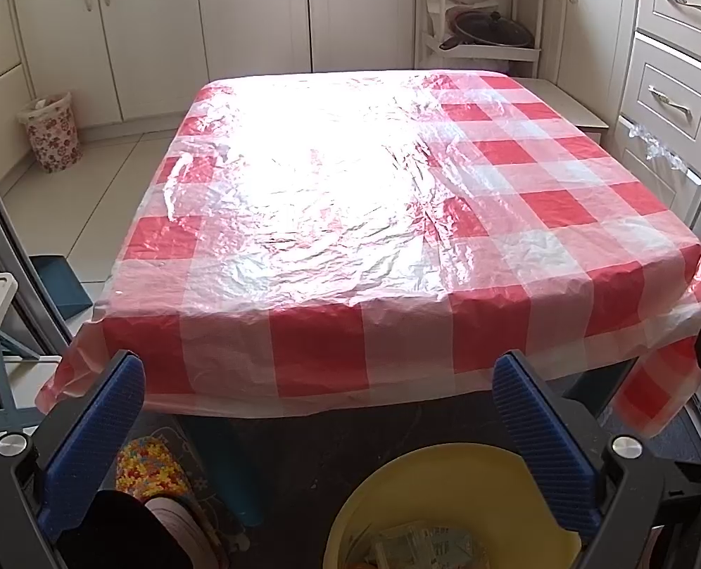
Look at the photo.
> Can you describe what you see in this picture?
Your two blue-padded gripper fingers are in front of a table with a shiny checked cover, in a room with pale cabinets, and a yellow bin sits below.
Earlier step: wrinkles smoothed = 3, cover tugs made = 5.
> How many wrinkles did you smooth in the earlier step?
3 wrinkles
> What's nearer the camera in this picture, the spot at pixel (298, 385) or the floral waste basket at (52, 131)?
The spot at pixel (298, 385)
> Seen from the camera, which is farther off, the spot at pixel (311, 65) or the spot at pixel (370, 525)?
The spot at pixel (311, 65)
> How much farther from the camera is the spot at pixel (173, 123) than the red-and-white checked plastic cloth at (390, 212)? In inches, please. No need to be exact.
Approximately 44 inches
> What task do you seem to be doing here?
Possibly handling or straightening a table cover
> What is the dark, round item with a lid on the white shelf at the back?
It looks like a lidded cooking pan.
